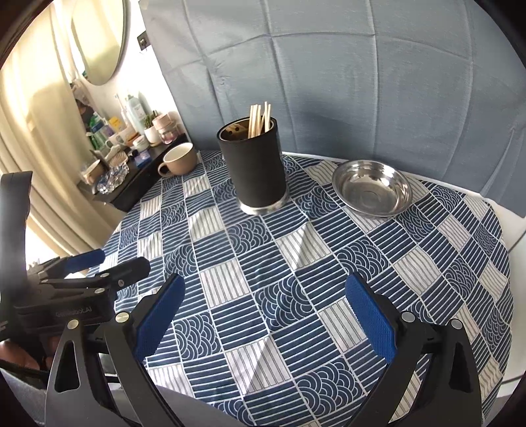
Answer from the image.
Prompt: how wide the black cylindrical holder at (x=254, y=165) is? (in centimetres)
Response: Around 9.6 cm

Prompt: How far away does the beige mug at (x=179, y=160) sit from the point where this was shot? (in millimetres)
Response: Around 517 mm

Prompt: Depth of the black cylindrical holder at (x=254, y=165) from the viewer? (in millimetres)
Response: Around 329 mm

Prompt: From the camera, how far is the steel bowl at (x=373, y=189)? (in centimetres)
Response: Around 38.4 cm

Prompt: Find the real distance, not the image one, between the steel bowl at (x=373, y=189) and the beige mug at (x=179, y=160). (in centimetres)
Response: Around 49.6 cm

